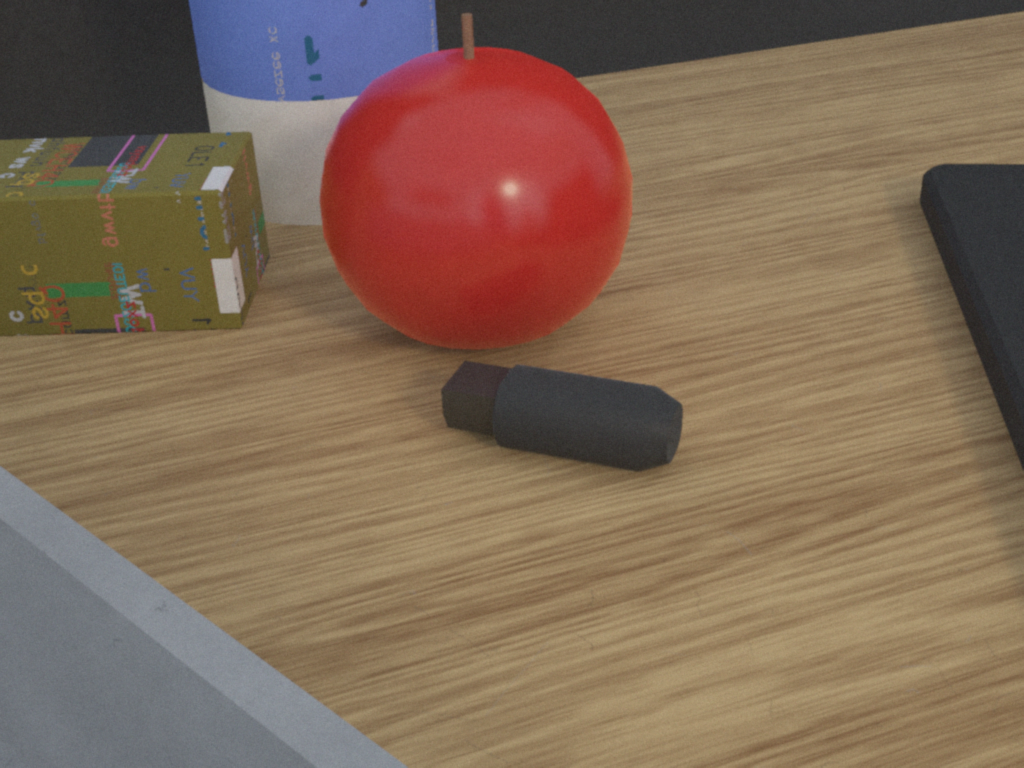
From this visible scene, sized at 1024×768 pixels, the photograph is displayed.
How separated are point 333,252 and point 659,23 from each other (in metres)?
0.34

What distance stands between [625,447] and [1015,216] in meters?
0.16

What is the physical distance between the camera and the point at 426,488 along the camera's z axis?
0.28 metres

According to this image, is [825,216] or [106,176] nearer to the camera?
[106,176]

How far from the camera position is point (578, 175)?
291 mm

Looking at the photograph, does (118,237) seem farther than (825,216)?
No

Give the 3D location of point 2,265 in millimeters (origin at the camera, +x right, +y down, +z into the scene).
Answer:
(-133, -31, 333)

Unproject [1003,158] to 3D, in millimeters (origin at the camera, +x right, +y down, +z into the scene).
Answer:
(165, -76, 430)

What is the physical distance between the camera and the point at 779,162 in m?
0.43

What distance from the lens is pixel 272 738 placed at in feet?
0.43

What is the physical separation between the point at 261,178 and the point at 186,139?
4.4cm

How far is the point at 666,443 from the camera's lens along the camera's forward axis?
270mm

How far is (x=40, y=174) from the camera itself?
1.106 feet

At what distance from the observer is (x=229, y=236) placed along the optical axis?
33.1 centimetres

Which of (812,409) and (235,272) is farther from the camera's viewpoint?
(235,272)

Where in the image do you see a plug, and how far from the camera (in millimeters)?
[565,414], 274 millimeters

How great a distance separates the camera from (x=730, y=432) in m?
0.29

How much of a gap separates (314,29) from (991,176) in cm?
20.6
